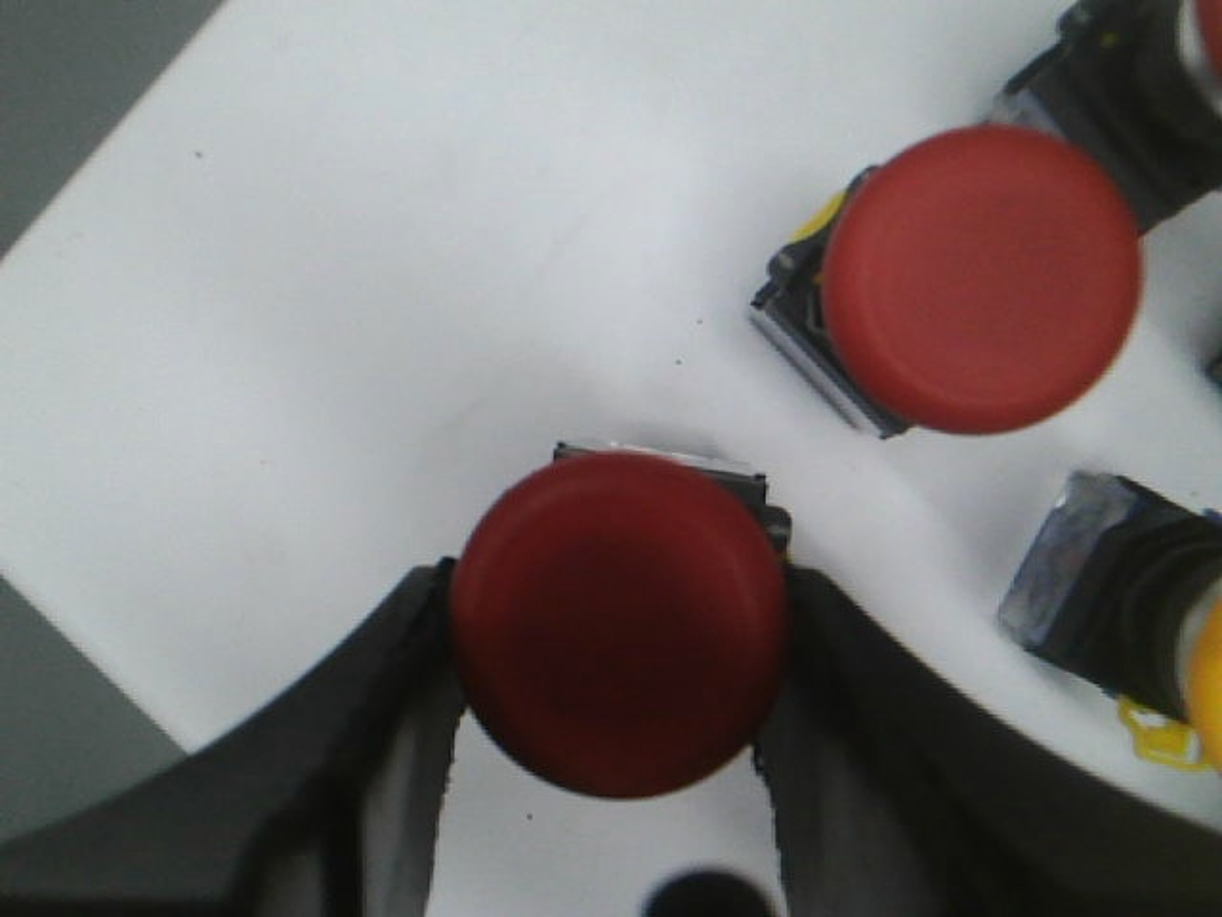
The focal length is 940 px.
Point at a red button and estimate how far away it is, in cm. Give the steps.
Location: (617, 597)
Endpoints: (618, 455), (618, 795)
Apparent span = 795 - 455 = 340 px
True span ~ 3.8 cm
Depth = focal length * true span / apparent span = 940 * 3.8 / 340 = 10.5 cm
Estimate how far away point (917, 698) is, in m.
0.081
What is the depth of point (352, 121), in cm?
19.9
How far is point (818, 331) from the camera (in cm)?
16.1
